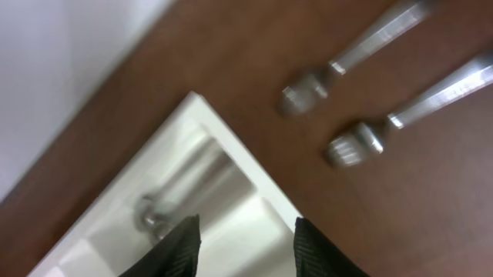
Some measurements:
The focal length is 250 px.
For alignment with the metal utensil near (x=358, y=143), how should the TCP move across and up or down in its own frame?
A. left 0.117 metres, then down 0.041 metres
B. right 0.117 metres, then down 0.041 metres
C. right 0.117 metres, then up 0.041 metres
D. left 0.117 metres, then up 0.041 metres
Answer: B
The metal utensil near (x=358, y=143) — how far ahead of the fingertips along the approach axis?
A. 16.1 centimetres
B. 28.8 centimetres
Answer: A
